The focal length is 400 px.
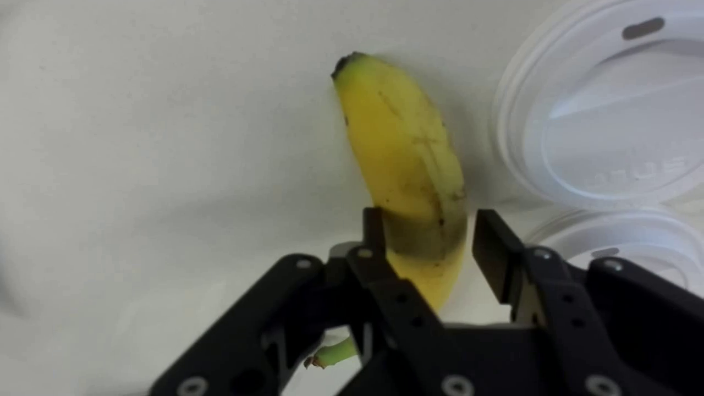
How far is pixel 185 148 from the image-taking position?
0.185 meters

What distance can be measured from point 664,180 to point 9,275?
0.355m

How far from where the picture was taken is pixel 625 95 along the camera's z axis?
13.8 cm

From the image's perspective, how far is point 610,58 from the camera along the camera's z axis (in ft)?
0.433

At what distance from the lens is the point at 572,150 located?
15.2cm

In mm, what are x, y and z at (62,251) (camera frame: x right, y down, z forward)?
(-171, 30, 235)

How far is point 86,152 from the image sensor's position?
19.1 centimetres

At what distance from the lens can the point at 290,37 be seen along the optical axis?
15.1 centimetres

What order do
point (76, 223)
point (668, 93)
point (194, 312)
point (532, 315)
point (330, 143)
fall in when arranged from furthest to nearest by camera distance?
1. point (194, 312)
2. point (76, 223)
3. point (330, 143)
4. point (668, 93)
5. point (532, 315)

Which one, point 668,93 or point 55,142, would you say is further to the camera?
point 55,142

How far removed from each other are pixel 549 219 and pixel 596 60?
8.0 cm

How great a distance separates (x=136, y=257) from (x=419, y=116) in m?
0.183

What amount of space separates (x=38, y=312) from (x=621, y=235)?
1.151 feet

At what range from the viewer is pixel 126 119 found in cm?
17.9

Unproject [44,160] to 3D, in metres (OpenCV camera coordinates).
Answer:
(-0.152, -0.019, 0.197)

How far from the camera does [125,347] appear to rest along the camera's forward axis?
0.290m

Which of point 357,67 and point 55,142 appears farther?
point 55,142

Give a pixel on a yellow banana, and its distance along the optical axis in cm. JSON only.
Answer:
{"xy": [404, 148], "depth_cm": 14.5}
